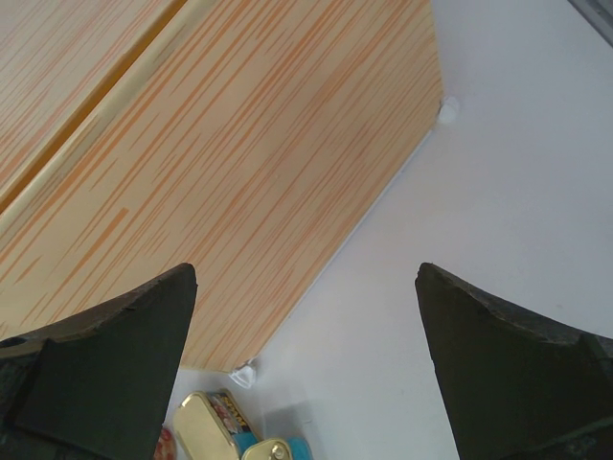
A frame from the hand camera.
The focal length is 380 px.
[request] the depth at the point at (x=491, y=175)?
[reply] 41.4 cm
[request] I'm trying to tell which is farther from the camera, the point at (x=159, y=395) or the point at (x=528, y=155).
[reply] The point at (x=528, y=155)
[request] Say the depth of the point at (x=237, y=404).
[reply] 43.2 cm
[request] Give me the depth of the point at (x=52, y=313).
[reply] 22.8 cm
[request] Depth check: is the point at (x=78, y=391) in front of the point at (x=13, y=217) from the camera's point of view? Answer yes or no.
[reply] Yes
[request] In the actual world, the point at (x=528, y=155) is how far from the point at (x=159, y=395)?
[reply] 43.0 cm
